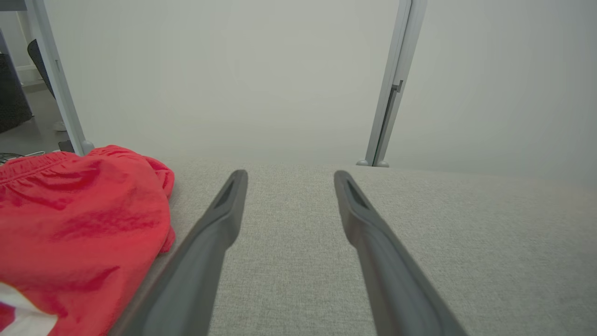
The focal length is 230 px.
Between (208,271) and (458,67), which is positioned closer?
(208,271)

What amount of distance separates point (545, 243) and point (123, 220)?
49.4 cm

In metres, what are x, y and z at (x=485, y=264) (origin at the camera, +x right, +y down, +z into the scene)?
(0.210, 0.114, 0.247)

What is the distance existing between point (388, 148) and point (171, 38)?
0.722 meters

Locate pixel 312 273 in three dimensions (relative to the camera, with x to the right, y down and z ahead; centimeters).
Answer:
(1.5, 11.2, 23.1)

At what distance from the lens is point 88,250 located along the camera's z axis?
18.6 cm

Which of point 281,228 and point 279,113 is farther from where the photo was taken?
point 279,113

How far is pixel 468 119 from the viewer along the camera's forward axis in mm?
688

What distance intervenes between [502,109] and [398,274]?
2.842ft

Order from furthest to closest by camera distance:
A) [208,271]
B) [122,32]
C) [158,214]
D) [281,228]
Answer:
[122,32]
[281,228]
[158,214]
[208,271]

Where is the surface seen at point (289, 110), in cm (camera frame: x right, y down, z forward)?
(-2.3, -15.7, 70.1)

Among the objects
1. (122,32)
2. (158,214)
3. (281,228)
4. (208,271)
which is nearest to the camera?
(208,271)

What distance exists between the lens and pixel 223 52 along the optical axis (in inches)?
24.93

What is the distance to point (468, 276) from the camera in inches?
9.16

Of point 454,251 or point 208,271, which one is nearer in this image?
point 208,271

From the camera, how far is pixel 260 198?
33.7 centimetres

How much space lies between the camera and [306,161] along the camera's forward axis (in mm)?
764

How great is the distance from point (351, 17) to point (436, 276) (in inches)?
23.86

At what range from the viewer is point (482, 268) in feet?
0.796

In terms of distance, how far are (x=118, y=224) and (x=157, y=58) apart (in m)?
0.607

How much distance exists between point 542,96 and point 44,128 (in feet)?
7.754

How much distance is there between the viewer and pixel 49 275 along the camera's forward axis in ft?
0.532

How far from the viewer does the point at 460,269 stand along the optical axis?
0.240 metres
